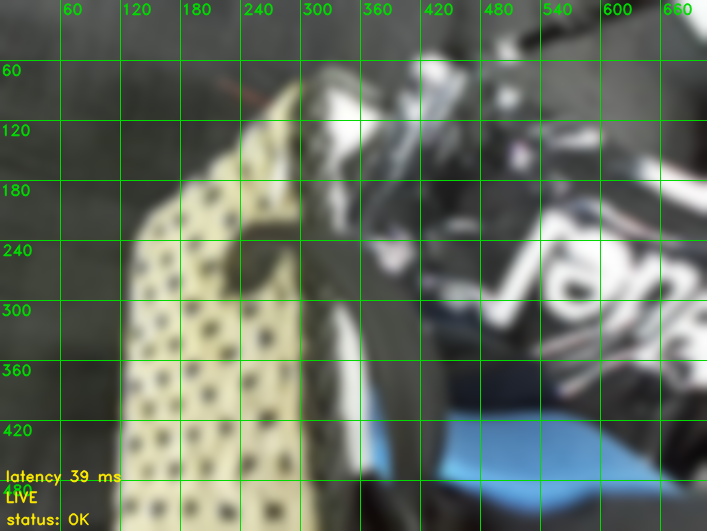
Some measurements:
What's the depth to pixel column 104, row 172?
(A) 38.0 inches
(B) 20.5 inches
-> (B)
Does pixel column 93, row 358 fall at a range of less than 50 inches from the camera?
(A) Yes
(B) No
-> (A)
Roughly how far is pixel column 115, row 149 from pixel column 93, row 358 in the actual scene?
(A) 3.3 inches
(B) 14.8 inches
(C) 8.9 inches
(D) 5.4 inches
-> (C)
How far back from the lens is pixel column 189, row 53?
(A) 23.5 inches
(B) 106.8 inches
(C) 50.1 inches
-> (A)
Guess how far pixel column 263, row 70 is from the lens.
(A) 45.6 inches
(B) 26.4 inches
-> (B)
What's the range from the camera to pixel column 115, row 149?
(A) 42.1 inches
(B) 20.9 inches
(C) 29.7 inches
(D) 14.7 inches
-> (B)
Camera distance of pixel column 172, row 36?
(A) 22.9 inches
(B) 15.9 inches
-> (A)
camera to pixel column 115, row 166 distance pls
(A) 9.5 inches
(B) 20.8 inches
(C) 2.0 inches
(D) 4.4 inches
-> (B)
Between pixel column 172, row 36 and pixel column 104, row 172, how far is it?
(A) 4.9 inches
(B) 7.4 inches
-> (B)
